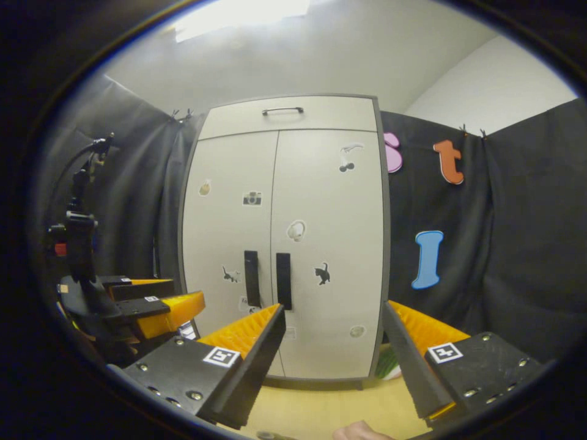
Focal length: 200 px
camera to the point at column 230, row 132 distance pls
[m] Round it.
0.46
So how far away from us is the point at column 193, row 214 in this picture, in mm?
429
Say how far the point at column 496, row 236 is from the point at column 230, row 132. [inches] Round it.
50
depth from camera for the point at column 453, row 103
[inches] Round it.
39
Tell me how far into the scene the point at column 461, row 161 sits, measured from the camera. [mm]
710
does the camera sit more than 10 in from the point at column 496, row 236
yep
